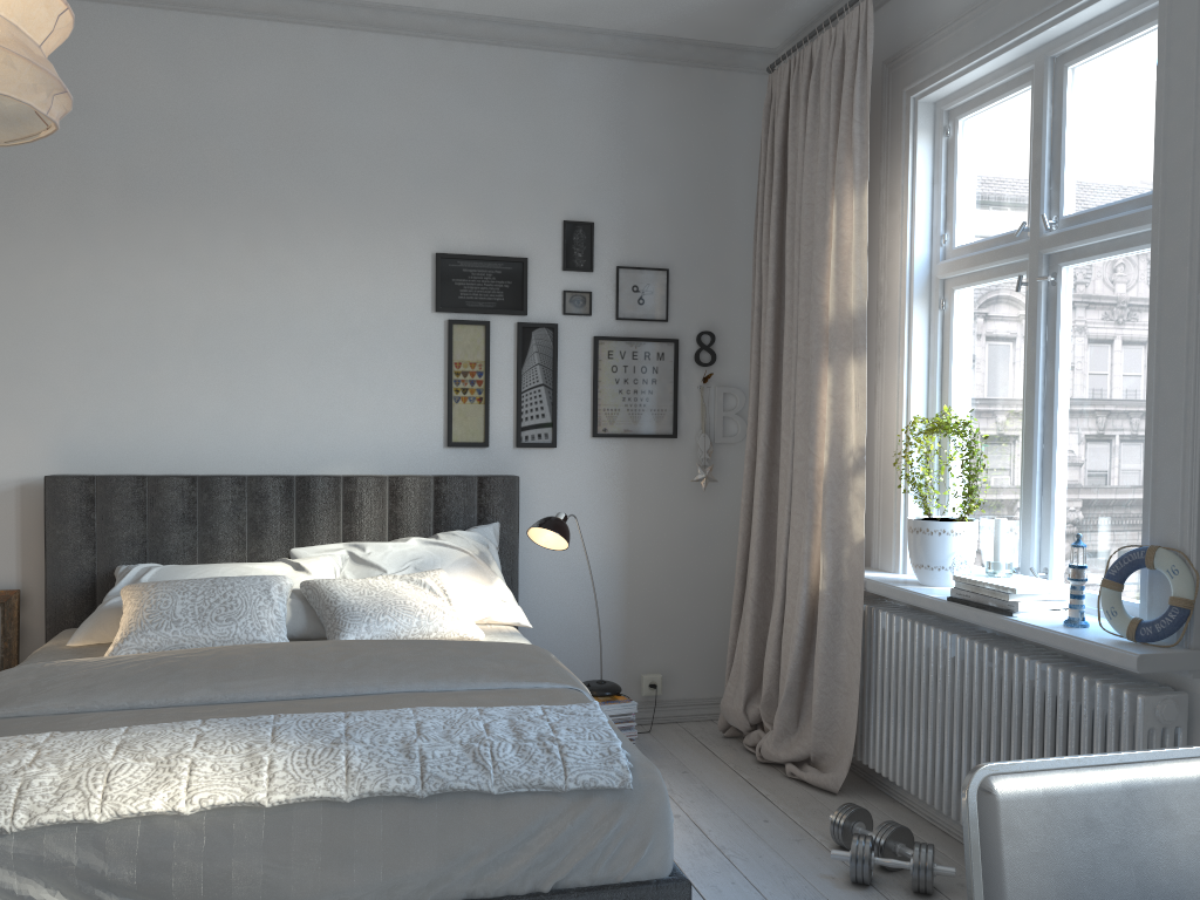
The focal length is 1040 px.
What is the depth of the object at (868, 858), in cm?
282.8
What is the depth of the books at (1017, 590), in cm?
290.1
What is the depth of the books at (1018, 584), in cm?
289.6
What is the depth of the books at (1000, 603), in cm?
291.2
